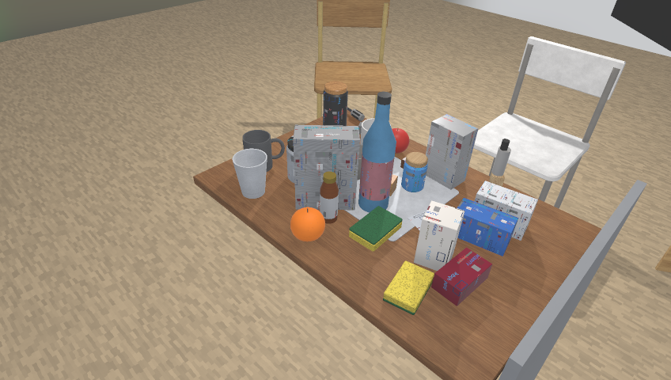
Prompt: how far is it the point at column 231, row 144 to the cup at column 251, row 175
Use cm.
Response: ~183.5 centimetres

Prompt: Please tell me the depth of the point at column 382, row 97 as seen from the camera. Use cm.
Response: ~93.2 centimetres

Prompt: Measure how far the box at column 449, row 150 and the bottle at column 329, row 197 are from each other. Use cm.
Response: ~34.7 centimetres

